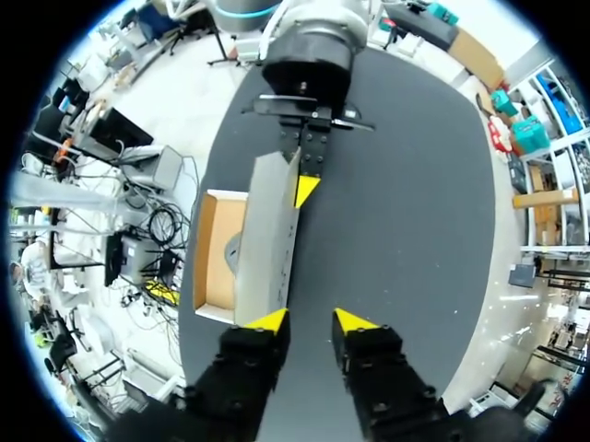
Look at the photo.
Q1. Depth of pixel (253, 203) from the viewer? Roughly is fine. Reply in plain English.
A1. The depth of pixel (253, 203) is 4in.

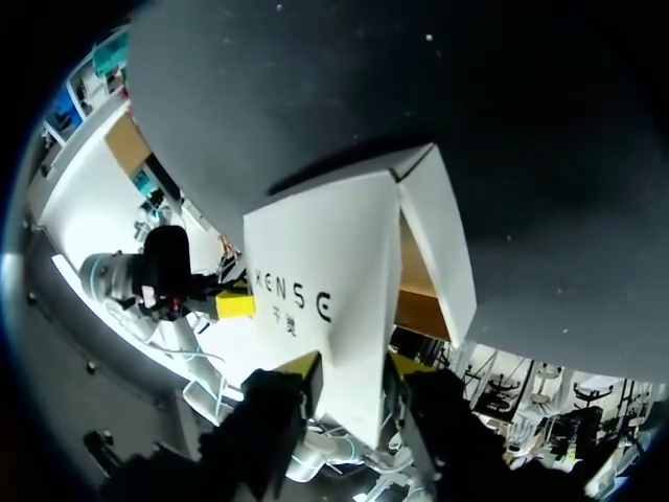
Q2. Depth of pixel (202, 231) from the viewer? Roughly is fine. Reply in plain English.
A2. The depth of pixel (202, 231) is 101in.

